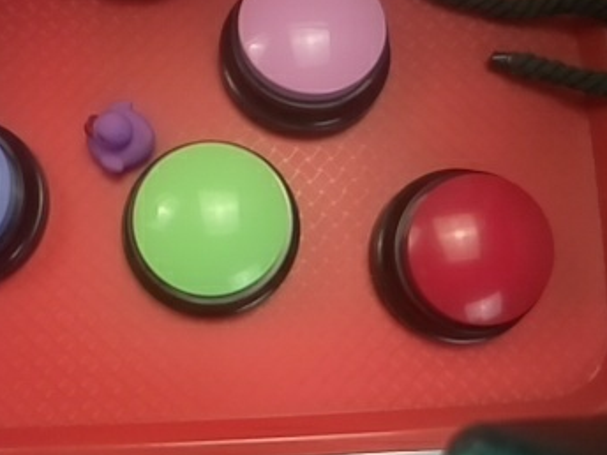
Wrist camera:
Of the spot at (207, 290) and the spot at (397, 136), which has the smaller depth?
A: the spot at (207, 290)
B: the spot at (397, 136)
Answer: A
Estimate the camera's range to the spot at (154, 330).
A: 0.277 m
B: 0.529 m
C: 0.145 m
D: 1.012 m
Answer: A
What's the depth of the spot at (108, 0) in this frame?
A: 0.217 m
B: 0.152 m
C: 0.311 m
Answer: C
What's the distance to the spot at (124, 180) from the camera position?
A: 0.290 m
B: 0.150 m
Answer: A
